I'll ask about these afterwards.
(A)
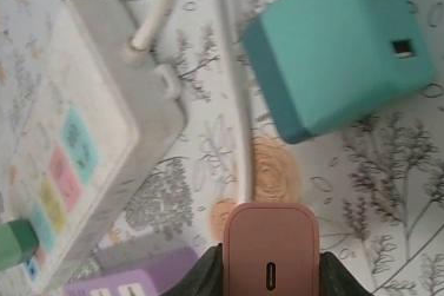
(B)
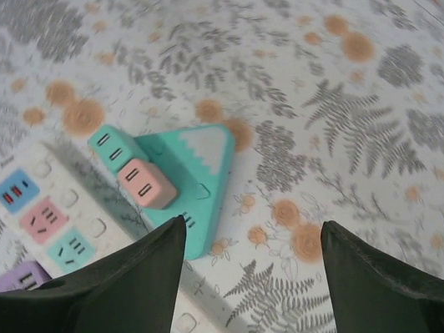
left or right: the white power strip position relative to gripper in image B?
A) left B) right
A)

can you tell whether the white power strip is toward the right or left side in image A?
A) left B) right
A)

